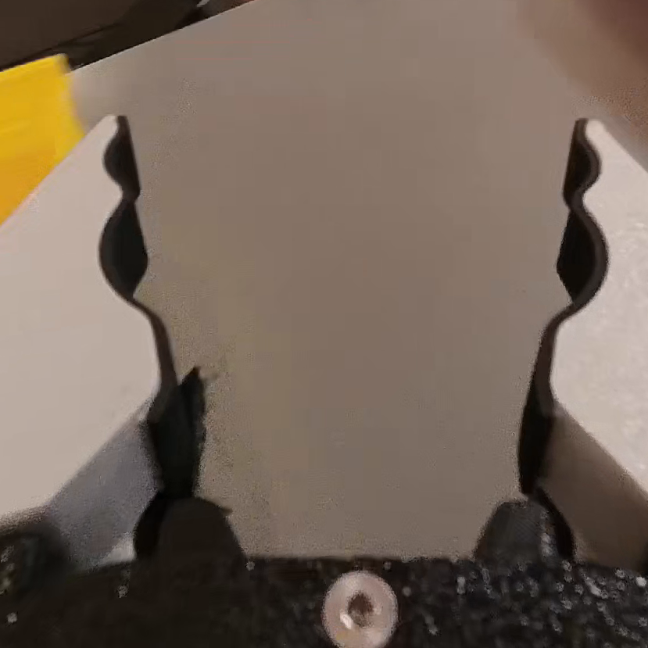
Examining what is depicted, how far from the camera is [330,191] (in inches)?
13.64

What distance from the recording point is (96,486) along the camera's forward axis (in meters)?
0.071

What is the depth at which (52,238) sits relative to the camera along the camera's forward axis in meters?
0.095

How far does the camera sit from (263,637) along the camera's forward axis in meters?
0.056

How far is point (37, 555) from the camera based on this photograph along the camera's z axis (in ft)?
0.222

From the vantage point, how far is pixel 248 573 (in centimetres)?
5.9

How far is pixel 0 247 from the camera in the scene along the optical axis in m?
0.094

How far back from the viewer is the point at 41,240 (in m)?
0.094

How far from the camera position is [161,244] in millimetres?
348
